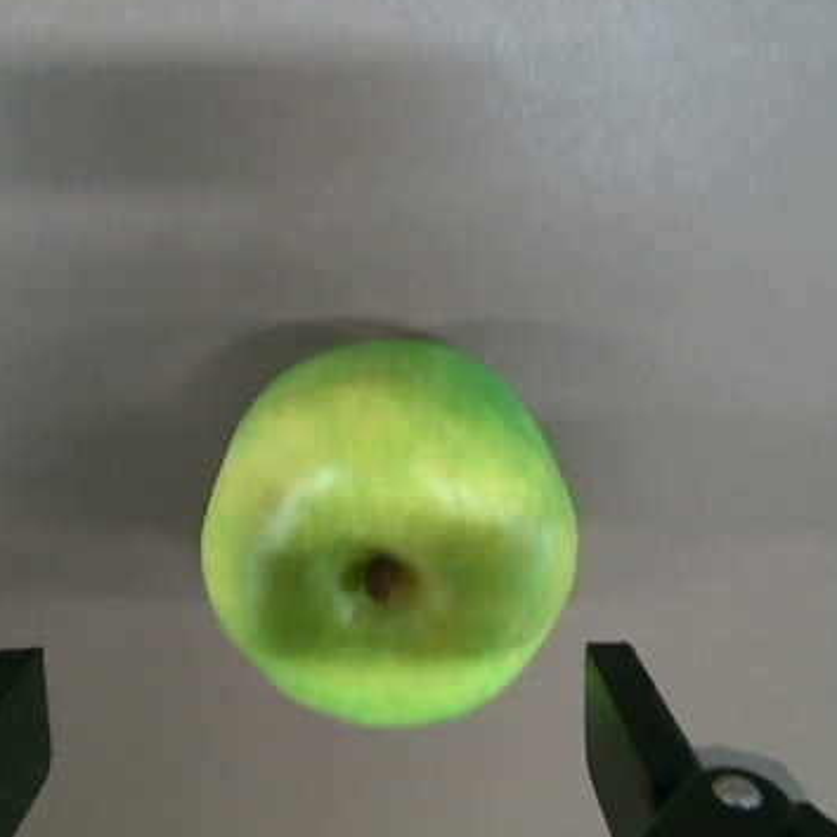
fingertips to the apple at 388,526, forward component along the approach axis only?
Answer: about 1.4 cm
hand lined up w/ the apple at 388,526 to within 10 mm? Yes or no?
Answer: no
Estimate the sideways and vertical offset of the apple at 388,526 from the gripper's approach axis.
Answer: right: 1.3 cm, up: 2.1 cm
